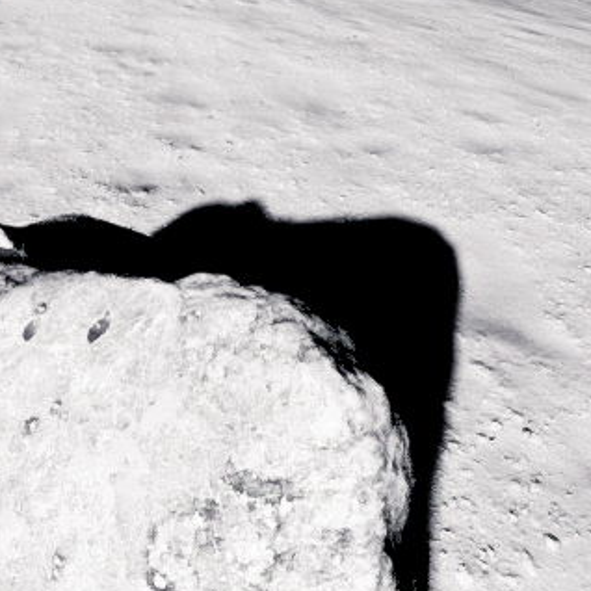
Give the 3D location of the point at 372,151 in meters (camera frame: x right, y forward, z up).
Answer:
(0.90, 6.79, 1.70)

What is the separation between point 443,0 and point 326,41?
5.82 meters

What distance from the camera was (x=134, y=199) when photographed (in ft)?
18.5

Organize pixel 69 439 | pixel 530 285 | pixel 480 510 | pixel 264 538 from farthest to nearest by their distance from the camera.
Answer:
pixel 530 285 → pixel 480 510 → pixel 69 439 → pixel 264 538

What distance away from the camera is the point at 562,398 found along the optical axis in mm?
4248

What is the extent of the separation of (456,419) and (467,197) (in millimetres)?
2862

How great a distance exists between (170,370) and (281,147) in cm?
524

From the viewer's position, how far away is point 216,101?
24.8ft

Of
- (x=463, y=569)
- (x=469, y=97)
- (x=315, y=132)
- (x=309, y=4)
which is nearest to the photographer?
(x=463, y=569)

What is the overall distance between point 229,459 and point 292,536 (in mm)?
249

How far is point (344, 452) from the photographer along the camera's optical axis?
1.66 metres

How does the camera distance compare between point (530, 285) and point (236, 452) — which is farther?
point (530, 285)

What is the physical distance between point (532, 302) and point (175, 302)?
380cm

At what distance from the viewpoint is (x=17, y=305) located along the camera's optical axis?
7.03 ft

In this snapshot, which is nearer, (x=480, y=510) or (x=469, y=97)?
(x=480, y=510)

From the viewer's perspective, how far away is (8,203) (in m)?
5.44

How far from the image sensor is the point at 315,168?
20.9 feet

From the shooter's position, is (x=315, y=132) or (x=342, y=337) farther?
(x=315, y=132)

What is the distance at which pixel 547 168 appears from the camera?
6.83 meters

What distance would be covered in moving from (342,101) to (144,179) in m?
3.32

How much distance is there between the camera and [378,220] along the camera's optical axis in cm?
568

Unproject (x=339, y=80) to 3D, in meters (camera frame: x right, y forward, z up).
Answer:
(0.65, 8.48, 3.21)

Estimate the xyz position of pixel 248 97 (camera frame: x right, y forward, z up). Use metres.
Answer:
(-0.64, 7.72, 2.70)
